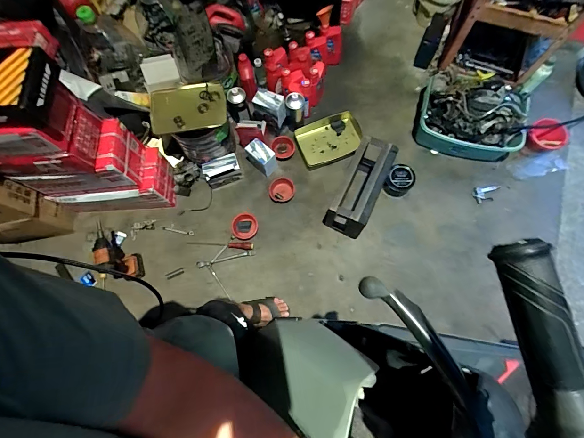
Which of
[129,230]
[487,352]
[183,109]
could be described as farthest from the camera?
[129,230]

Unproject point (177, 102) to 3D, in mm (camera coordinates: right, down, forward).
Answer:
(-493, -503, 1283)

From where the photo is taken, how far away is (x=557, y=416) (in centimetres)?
18.2

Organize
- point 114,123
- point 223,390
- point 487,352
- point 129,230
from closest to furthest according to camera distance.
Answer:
1. point 223,390
2. point 487,352
3. point 114,123
4. point 129,230

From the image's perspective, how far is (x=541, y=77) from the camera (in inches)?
51.96

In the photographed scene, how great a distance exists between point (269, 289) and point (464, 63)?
144.8cm

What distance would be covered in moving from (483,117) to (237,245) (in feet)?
4.037

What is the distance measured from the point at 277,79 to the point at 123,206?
975 mm

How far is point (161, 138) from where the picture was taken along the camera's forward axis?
1410 mm

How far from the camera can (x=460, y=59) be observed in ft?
4.835

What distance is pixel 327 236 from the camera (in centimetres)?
136.8

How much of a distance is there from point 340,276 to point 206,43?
3.605 feet

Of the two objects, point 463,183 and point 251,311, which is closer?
point 251,311

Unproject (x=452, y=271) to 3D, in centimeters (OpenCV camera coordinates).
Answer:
(72.9, 23.6, 134.9)

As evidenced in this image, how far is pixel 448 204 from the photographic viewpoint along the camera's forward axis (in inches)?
53.27

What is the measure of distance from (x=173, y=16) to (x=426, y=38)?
1.324 metres

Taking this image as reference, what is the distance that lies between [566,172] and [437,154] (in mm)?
613

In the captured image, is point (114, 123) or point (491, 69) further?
point (491, 69)

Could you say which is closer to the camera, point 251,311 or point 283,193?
point 251,311

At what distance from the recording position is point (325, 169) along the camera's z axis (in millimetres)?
1477

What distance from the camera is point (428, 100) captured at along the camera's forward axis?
1.379m

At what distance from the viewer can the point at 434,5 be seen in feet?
5.156

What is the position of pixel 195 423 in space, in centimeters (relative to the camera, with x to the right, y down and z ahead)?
(-7.9, 16.8, 24.4)
